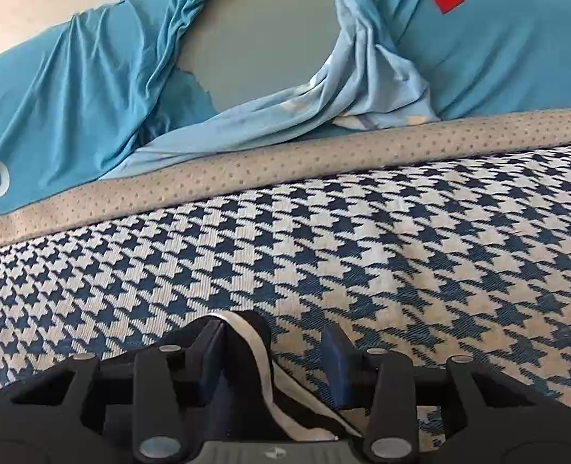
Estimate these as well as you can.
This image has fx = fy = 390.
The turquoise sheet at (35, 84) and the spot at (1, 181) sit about eleven centimetres from each other.
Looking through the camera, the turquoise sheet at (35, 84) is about twenty-nine centimetres away.
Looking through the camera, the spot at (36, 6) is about thirty-two centimetres away.
